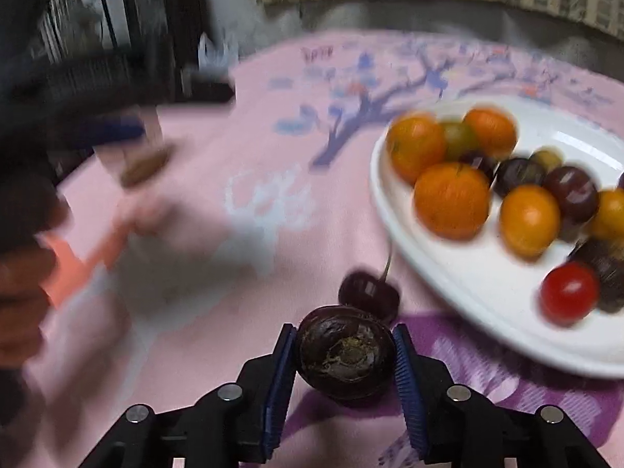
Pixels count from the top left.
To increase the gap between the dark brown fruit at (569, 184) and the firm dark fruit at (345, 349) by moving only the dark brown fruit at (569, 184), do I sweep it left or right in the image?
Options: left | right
right

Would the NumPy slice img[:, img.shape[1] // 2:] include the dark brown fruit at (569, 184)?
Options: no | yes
yes

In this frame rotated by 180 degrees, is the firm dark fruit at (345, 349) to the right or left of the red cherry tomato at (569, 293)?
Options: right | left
right

